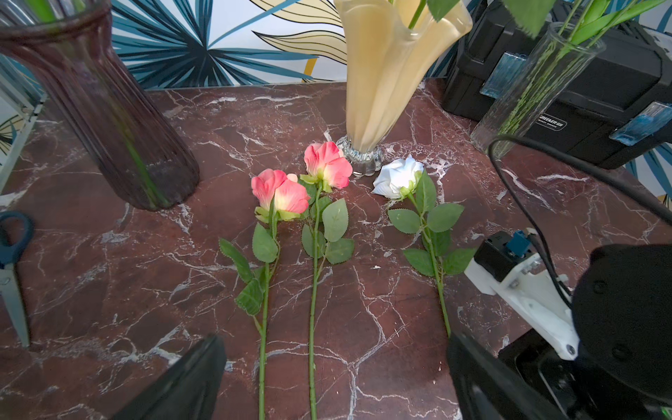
To move the purple vase at x=57, y=34 off the picture by the shortest route, should it be slid right or left?

Left.

Which would a tape measure from the camera show a smaller reading for, the pink rose at x=330, y=168 or the purple vase at x=57, y=34?

The purple vase.

If you ran a tape measure from the lens to each object, which of the purple vase at x=57, y=34 or the pink rose at x=330, y=168 would give the larger reading?

The pink rose.

Suppose a sheet of paper hides the photo's right half. Would most of the purple vase at x=57, y=34 be hidden?

No.

